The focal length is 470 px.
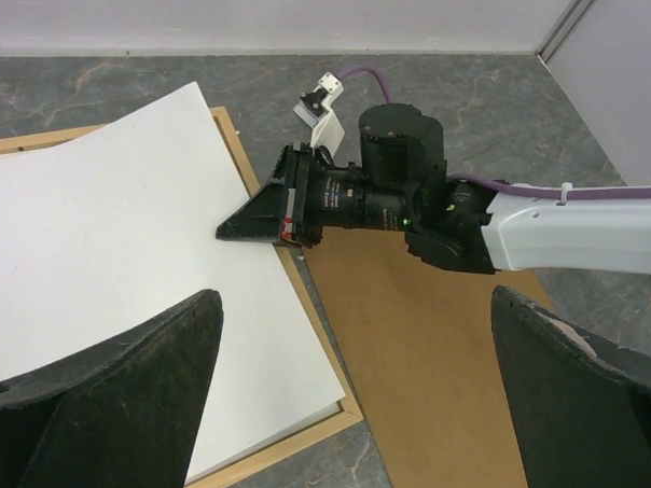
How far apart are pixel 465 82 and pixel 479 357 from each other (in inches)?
19.51

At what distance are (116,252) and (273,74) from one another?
1.163 ft

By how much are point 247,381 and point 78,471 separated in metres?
0.41

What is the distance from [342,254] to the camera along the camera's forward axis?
0.58 meters

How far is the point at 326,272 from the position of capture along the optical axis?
56.4 cm

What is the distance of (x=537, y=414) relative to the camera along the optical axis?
0.11 metres

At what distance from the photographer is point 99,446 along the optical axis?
0.08 metres

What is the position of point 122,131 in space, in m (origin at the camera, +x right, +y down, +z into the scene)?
(-0.247, -0.137, 0.586)

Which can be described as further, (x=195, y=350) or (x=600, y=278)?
(x=600, y=278)

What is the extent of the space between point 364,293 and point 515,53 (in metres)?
0.63

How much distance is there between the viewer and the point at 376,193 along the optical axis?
1.424 ft

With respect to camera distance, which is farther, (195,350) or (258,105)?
(258,105)

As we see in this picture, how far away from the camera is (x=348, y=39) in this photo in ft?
2.53

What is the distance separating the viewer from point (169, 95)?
0.60m

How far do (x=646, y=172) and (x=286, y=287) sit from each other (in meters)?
0.68

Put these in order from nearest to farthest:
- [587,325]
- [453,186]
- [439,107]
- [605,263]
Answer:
[605,263] < [453,186] < [587,325] < [439,107]

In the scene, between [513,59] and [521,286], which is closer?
[521,286]

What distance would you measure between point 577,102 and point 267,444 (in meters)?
0.84

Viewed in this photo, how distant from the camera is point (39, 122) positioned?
1.909 feet

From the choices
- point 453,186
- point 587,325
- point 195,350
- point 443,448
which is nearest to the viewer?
point 195,350

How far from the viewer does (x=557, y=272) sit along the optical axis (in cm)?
64.2

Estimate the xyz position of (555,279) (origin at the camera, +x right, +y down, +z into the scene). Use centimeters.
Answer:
(32.6, 5.0, 63.5)

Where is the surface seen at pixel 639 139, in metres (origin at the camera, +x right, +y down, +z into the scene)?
(0.553, -0.184, 0.774)
